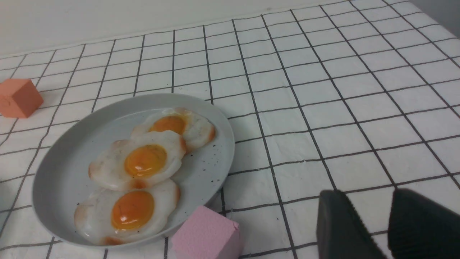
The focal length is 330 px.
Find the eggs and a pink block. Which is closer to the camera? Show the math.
Eggs: pixel (143, 159), depth ≈ 29.9 cm
Pink block: pixel (205, 235), depth ≈ 22.0 cm
Depths: 22.0 < 29.9
Answer: pink block
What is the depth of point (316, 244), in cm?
24.1
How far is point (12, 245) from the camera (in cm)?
27.0
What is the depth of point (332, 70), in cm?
39.9
